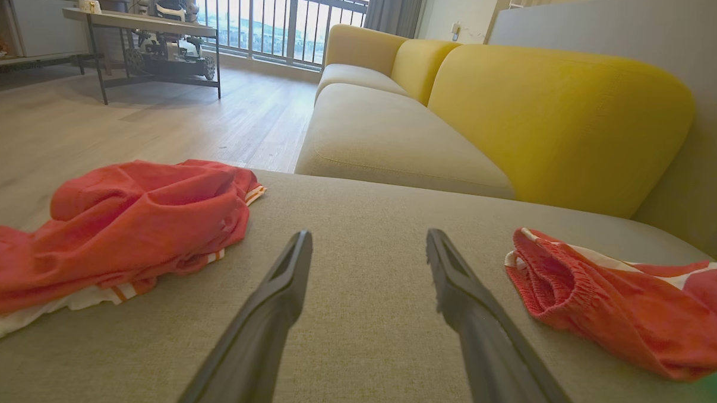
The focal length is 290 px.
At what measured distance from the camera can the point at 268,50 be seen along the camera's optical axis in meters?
3.630

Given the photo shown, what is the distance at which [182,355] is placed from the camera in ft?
0.643

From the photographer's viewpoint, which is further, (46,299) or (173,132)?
(173,132)

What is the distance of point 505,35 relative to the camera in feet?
5.004

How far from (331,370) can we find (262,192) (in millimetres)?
253

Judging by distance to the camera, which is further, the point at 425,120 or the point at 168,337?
the point at 425,120

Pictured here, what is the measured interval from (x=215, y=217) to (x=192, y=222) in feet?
0.060

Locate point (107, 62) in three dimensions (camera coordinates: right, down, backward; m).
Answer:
(-2.050, -1.137, -2.382)

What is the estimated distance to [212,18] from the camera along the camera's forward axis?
3.441 m

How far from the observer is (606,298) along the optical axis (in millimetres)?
235

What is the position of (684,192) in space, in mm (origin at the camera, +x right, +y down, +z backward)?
(785, -25, -641)

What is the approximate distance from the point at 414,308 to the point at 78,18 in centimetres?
221.2

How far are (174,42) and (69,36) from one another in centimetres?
72.5

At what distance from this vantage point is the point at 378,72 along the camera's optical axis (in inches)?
98.31

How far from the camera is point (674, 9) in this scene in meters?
0.691

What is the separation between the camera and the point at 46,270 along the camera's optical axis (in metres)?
0.184

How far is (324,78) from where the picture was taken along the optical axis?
190.0 cm

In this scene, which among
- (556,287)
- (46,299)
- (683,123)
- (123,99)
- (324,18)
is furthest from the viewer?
(324,18)

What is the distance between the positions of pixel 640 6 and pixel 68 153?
80.06 inches

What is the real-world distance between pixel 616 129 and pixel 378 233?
658mm

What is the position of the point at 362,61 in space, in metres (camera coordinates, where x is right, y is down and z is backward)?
(0.042, -1.284, -2.704)

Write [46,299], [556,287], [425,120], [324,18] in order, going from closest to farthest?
[46,299]
[556,287]
[425,120]
[324,18]

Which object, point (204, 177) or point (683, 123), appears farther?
point (683, 123)
